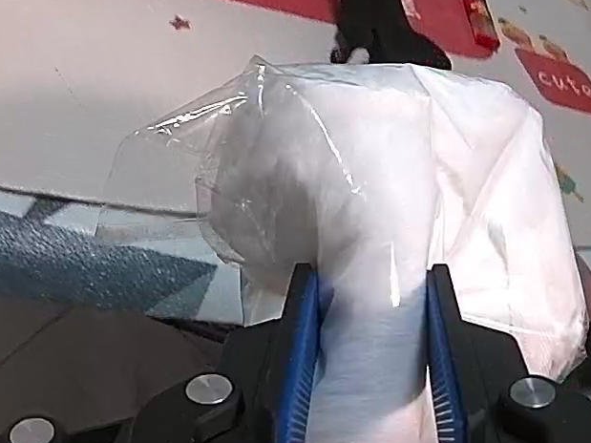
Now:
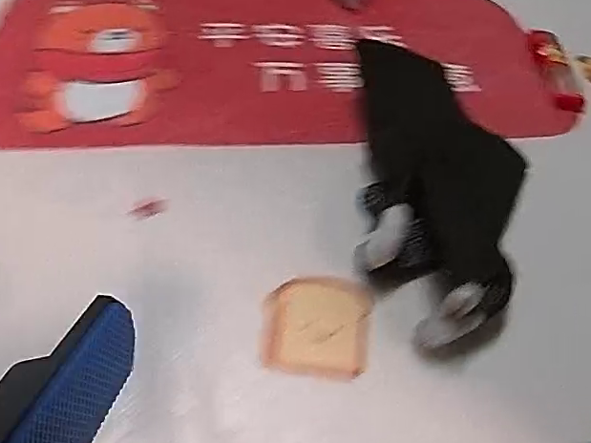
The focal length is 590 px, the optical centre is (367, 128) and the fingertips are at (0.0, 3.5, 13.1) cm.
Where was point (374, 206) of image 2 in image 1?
[342, 58]
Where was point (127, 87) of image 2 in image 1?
out of view
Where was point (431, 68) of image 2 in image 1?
out of view
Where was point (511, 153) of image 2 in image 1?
[442, 56]
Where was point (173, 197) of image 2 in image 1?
[196, 22]
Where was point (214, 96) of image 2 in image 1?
out of view
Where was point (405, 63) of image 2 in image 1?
out of view
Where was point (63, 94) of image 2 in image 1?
out of view
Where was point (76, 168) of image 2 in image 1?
out of view
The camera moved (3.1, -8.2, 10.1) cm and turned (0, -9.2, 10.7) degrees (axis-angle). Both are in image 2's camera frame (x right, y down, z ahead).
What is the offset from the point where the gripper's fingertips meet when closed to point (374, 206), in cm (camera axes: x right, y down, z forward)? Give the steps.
Same point in image 1: (342, 58)
Lens distortion: small
Without the rotation = (342, 58) rotated by (0, 9.2, -10.7) degrees = (424, 55)
Shift in y = 55 - 206 = -151 px
Pixels from centre = 55 - 128 = -73 px
Depth = (focal length × move down - pixels from centre × move ahead) / shift = (590 × (-8.2) - (-73) × 10.1) / (-151) = (-4838 - (-737.3)) / (-151) = -4100.7 / (-151) = 27.2 cm
Right of the camera = (x - centre x) × depth / focal length = (374 - 367) × 27.2 / 590 = 0.3 cm
Down from the camera = (y - centre y) × depth / focal length = (206 - 128) × 27.2 / 590 = 3.6 cm
Offset = (right, down, depth) - fingertips = (0.3, 3.6, 27.2) - (0.0, 3.5, 13.1) = (0.3, 0.1, 14.1) cm
Would the fingertips close on that exact spot? no
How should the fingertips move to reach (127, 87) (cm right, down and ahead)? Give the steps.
Same point in image 1: out of view, so can't triangulate
Depth ≈ 31.2 cm
Right of the camera ≈ -13.5 cm
Down from the camera ≈ -2.3 cm
Offset = (right, down, depth) - fingertips = (-13.5, -2.3, 31.2) - (0.0, 3.5, 13.1) = (-13.5, -5.8, 18.1) cm
Would the fingertips close on that exact spot? no
